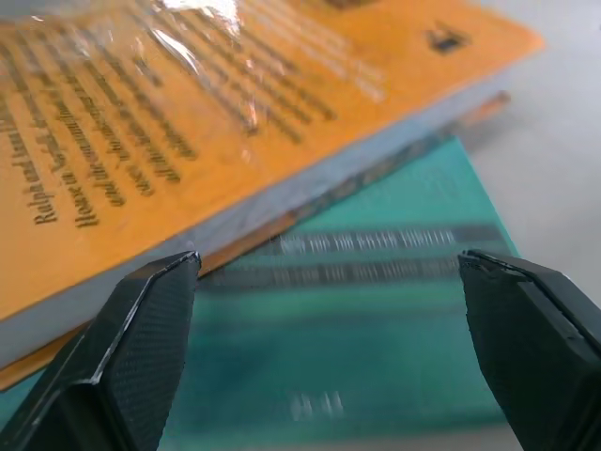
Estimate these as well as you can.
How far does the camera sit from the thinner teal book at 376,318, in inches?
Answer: 4.3 in
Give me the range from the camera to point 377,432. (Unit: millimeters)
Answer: 89 mm
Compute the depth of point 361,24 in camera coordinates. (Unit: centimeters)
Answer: 17.0 cm
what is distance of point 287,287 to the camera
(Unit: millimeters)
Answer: 116 mm
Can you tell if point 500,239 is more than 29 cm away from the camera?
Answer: No
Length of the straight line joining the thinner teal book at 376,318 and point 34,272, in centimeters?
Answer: 9.2 cm
